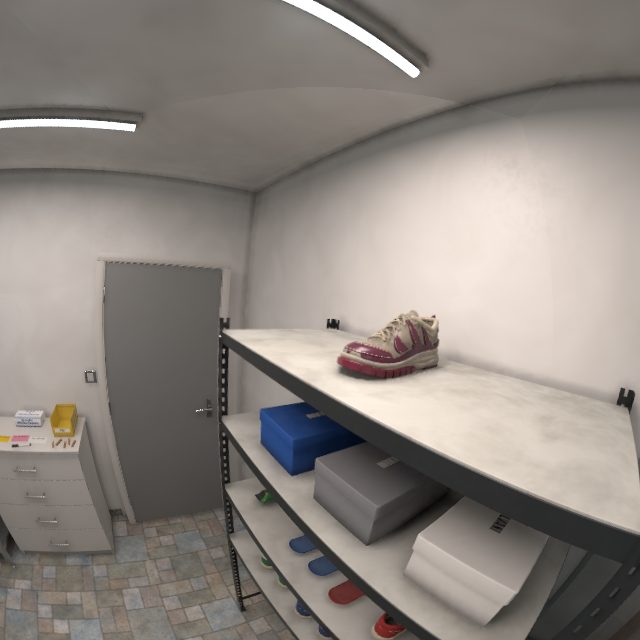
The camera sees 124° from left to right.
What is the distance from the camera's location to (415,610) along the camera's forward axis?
301 mm

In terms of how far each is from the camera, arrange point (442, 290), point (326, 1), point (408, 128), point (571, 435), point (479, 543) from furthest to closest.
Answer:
1. point (408, 128)
2. point (442, 290)
3. point (326, 1)
4. point (479, 543)
5. point (571, 435)

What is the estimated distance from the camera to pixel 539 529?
18.5 cm

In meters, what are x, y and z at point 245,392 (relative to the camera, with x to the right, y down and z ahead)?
(-0.564, 0.548, 2.151)

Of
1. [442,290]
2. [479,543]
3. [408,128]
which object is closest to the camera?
[479,543]

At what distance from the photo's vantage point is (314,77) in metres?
0.71

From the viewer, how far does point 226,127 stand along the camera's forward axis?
3.465 feet

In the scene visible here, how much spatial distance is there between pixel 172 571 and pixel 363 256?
2.29m

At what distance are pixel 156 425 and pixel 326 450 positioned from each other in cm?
156.5

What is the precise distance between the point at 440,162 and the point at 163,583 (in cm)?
267.9

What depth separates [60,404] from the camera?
4.464ft

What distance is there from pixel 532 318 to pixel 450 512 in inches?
20.09

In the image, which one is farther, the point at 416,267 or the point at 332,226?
the point at 332,226

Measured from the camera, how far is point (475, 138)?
716 millimetres

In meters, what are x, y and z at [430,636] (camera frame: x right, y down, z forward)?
(0.173, 0.494, 0.247)

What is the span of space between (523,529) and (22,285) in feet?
8.04

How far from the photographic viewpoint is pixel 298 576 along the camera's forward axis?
2.069ft

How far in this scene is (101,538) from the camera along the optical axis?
1.22 metres

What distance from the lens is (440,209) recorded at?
2.790ft

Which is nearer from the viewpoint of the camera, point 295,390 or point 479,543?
point 479,543

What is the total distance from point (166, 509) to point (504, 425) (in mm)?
2503

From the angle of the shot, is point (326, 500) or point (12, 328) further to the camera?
point (12, 328)

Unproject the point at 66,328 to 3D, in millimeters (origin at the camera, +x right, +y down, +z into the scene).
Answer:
(-1619, 54, 1409)
